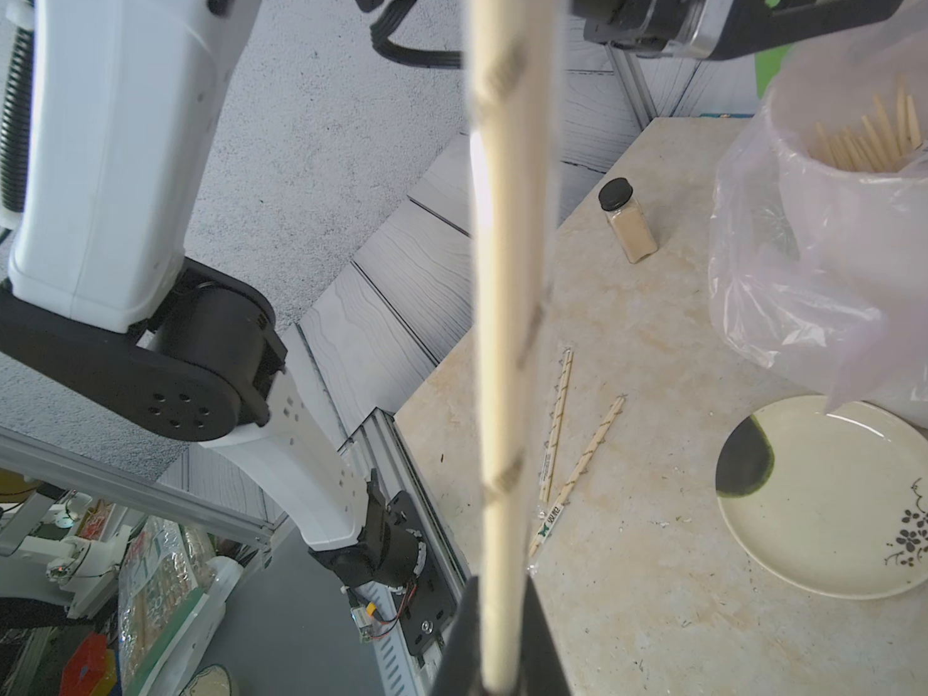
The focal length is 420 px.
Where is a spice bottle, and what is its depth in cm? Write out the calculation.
Pixel: (624, 213)
Edge pixels: (609, 181), (643, 257)
Apparent size = √((643 - 609)² + (257 - 181)²) = 83 px
Physical size ≈ 10.7 cm
Distance from the camera = focal length · physical size / apparent size = 420 · 10.7 / 83 = 54.1 cm
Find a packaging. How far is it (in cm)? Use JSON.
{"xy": [917, 286], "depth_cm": 19.3}
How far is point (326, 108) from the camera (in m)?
0.554
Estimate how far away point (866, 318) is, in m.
0.199
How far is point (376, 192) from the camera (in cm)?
62.2
